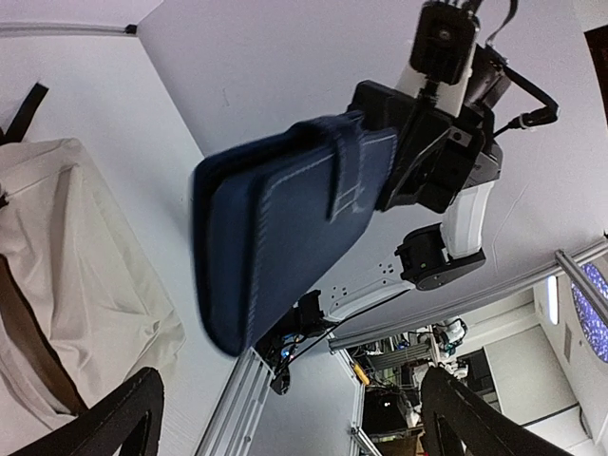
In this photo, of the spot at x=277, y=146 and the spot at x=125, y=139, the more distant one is the spot at x=125, y=139.
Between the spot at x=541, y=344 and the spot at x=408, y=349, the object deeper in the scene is the spot at x=541, y=344.
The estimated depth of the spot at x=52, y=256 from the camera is 23.1 cm.
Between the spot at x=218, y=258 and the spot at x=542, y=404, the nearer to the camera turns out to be the spot at x=218, y=258.
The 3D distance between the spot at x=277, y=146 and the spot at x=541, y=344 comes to 650.0 cm.
